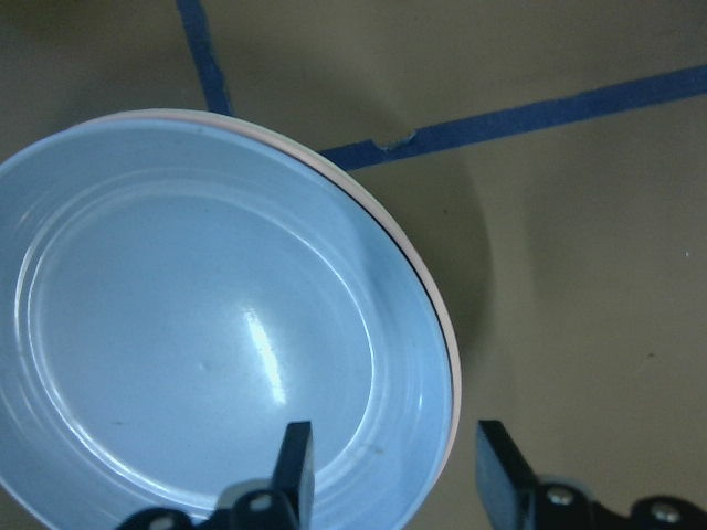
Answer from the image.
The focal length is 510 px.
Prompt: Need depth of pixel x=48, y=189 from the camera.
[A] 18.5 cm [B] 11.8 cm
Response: [A]

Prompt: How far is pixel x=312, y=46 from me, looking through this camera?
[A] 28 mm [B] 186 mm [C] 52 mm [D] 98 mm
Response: [B]

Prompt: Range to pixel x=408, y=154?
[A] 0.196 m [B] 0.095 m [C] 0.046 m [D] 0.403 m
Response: [A]

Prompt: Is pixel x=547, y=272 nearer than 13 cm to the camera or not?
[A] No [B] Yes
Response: [A]

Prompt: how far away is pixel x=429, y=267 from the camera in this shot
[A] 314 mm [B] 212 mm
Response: [B]

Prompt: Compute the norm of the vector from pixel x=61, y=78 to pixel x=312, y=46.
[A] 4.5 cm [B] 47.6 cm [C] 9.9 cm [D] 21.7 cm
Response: [C]

